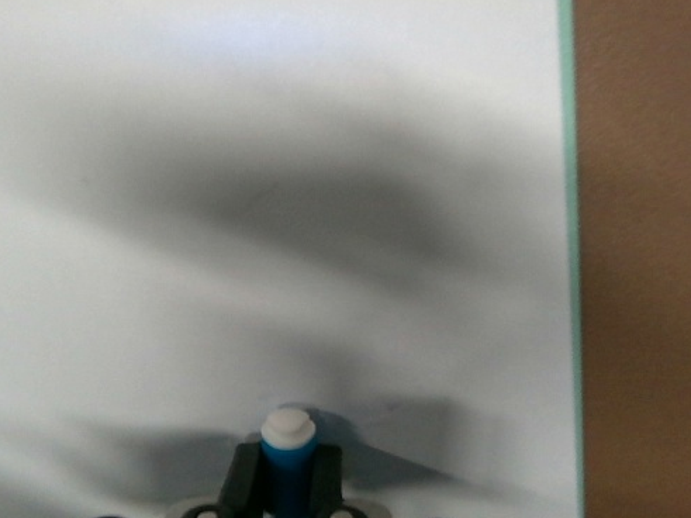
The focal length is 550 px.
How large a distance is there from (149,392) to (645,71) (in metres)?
0.160

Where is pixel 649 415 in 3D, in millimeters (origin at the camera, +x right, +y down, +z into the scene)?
(89, 46, 160)

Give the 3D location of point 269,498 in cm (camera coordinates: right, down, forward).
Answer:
(-2.2, 6.8, 15.1)

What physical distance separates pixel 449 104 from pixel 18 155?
114mm

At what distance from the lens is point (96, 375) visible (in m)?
0.158

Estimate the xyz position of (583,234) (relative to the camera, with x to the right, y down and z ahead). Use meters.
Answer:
(0.063, -0.006, 0.148)

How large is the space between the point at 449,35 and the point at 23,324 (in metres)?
0.142

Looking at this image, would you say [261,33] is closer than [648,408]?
Yes

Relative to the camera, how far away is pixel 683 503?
166 mm

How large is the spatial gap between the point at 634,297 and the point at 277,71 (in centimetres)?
11.3

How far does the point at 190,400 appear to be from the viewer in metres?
0.159

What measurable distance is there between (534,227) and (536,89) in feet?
0.114

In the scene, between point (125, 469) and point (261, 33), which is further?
point (125, 469)

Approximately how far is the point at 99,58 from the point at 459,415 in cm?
13.8

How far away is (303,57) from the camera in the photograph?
137mm

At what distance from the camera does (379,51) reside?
0.449 ft

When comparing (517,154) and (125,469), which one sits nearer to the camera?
(517,154)

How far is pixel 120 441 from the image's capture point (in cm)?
16.3

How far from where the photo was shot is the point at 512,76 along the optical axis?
13.8 cm

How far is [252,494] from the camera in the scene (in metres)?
0.133

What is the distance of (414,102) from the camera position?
0.458 feet
